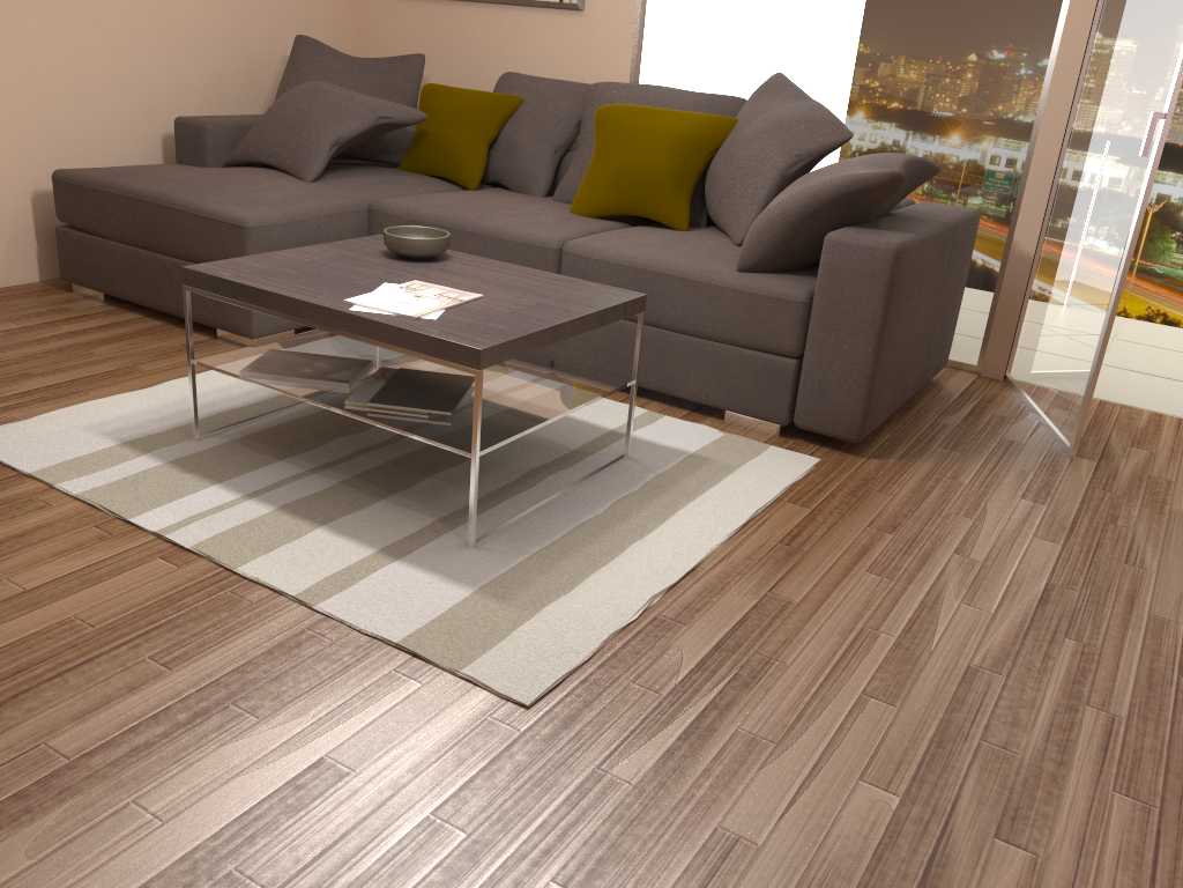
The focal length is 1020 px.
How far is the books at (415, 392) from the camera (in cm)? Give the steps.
Opposite edges: (369, 404), (473, 378)
Actual size ≈ 31.6 cm
Size in pixels = √((473 − 369)² + (404 − 378)²) = 107 px
Distance = focal length × actual size ÷ size in pixels = 1020 × 31.6 ÷ 107 = 301.2 cm
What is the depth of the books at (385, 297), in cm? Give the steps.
Opposite edges: (345, 300), (443, 309)
Actual size ≈ 27.9 cm
Size in pixels = √((443 − 345)² + (309 − 300)²) = 98 px
Distance = focal length × actual size ÷ size in pixels = 1020 × 27.9 ÷ 98 = 290.4 cm
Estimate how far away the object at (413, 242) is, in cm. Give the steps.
Opposite edges: (383, 240), (450, 240)
Actual size ≈ 22.3 cm
Size in pixels = 450 − 383 = 67 px
Distance = focal length × actual size ÷ size in pixels = 1020 × 22.3 ÷ 67 = 339.5 cm
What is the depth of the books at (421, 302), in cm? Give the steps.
Opposite edges: (345, 300), (481, 295)
Actual size ≈ 38.6 cm
Size in pixels = √((481 − 345)² + (300 − 295)²) = 136 px
Distance = focal length × actual size ÷ size in pixels = 1020 × 38.6 ÷ 136 = 289.5 cm
